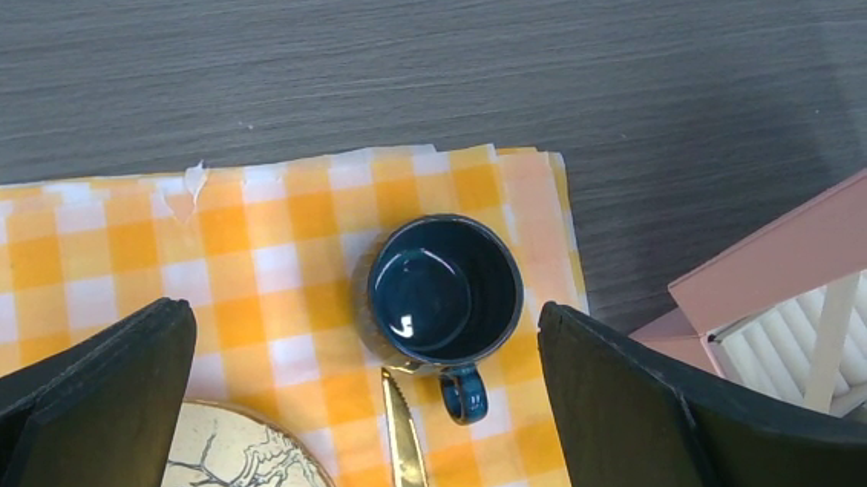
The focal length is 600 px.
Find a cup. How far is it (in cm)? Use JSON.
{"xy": [440, 287], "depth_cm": 34.5}
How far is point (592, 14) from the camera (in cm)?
40.8
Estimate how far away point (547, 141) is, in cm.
38.2
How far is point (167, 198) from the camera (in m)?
0.335
